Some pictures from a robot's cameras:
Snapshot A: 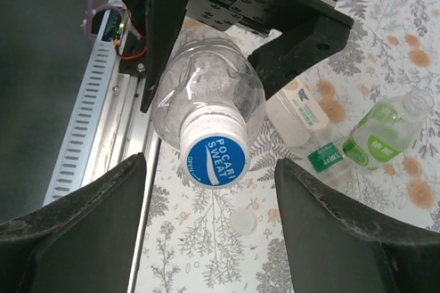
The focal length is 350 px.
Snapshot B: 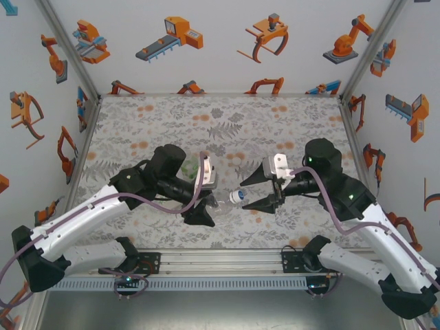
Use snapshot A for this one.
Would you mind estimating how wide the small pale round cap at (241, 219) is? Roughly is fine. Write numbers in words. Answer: Thirty-six millimetres.
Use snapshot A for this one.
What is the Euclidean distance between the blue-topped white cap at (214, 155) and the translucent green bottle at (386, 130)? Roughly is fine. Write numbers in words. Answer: Three hundred thirty-seven millimetres.
